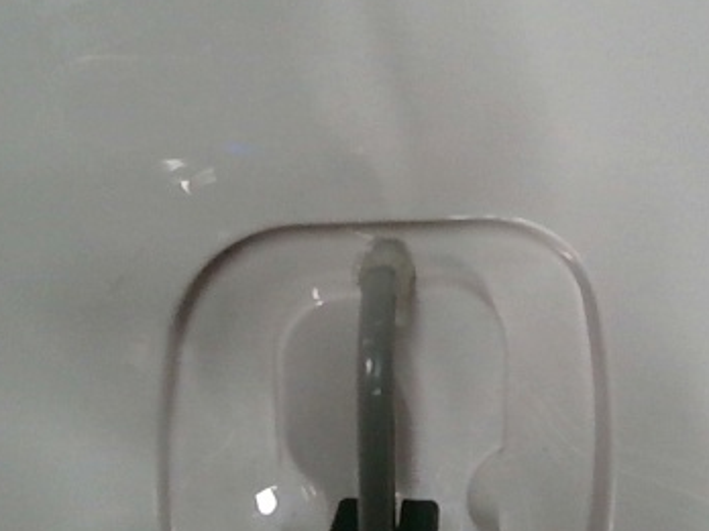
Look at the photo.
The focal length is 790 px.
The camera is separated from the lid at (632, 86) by 15.9 centimeters.
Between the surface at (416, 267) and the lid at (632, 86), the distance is 5.9 centimeters.
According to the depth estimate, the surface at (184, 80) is 16.2 centimeters from the camera.
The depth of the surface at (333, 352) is 17.3 centimeters.
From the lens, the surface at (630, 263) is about 16.9 centimeters away.
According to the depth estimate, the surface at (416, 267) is 17.1 centimeters from the camera.
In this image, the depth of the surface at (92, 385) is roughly 18.2 centimeters.
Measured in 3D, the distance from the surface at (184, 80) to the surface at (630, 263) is 10.2 centimeters.
